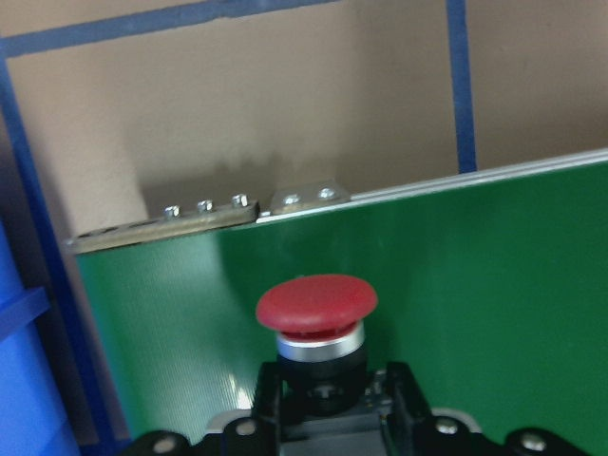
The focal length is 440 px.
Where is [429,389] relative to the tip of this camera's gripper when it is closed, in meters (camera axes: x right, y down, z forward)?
(0.043, 0.014, 0.038)

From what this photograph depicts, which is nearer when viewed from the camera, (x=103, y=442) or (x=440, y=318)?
(x=440, y=318)

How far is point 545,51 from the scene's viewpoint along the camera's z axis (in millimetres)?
231

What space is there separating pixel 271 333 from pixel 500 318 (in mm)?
100

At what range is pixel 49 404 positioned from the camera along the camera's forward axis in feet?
0.838

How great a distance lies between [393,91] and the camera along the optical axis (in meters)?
0.234

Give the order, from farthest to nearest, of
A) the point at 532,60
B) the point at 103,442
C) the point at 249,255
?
the point at 103,442
the point at 532,60
the point at 249,255

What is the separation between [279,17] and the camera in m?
0.226

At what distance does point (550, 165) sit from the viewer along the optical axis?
0.585 feet

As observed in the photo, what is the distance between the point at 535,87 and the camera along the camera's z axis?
235mm

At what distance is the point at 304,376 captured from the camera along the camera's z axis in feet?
0.463

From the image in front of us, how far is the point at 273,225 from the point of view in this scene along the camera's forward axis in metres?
0.179

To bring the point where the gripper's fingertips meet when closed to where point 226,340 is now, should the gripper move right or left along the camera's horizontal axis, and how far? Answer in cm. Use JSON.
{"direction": "left", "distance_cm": 4.7}

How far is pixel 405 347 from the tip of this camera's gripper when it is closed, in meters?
0.046

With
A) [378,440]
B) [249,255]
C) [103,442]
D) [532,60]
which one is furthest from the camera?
[103,442]

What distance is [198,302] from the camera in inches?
7.32

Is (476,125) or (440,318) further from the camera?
(476,125)

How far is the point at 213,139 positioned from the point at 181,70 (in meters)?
0.038

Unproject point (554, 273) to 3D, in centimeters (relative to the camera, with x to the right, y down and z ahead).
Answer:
(10.6, 1.8, 18.8)

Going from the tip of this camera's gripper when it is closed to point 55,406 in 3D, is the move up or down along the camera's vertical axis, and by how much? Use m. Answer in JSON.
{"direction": "down", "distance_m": 0.047}

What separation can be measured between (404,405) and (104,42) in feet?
0.728

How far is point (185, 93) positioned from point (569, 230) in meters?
0.195

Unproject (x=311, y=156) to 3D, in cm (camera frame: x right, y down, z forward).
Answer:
(0.3, -4.0, 24.1)

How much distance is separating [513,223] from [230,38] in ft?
0.538

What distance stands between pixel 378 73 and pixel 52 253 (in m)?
0.207

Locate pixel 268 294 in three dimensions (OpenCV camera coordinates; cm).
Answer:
(-1.4, 2.3, 15.7)

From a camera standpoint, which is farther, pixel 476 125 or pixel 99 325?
pixel 476 125
